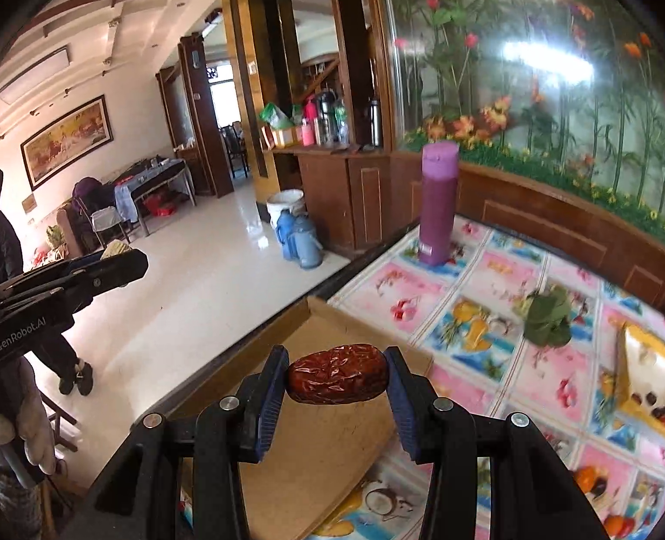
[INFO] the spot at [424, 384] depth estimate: 0.084 m.
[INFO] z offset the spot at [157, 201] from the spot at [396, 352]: 3.209 m.
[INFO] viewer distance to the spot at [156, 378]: 1.155 m.
